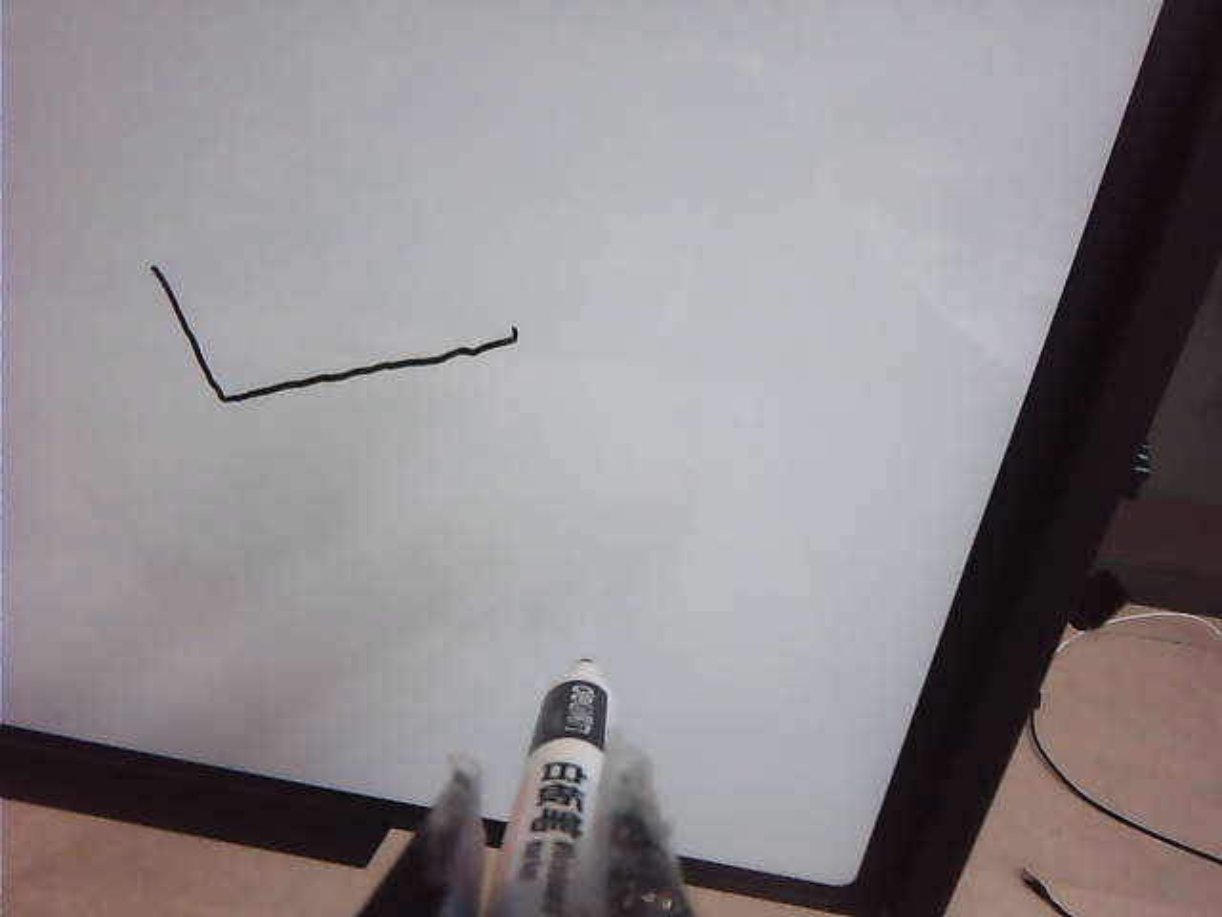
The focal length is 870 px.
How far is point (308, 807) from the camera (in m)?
0.395
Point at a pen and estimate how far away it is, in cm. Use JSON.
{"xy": [569, 765], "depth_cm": 10.2}
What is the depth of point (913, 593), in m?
0.329
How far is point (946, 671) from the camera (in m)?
0.339
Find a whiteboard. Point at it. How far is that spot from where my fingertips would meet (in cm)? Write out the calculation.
Where the fingertips would meet: pixel (540, 794), depth ≈ 9.6 cm
Whiteboard: pixel (671, 289), depth ≈ 29.4 cm
Forward = object depth - fingertip depth = 29.4 - 9.6 = 19.8 cm
Right of the fingertips ≈ 2.6 cm
Down from the fingertips ≈ -9.3 cm
Straight-line distance = sqrt(forward^2 + right^2 + down^2) = sqrt(19.8^2 + 2.6^2 + (-9.3)^2) = 22.0 cm
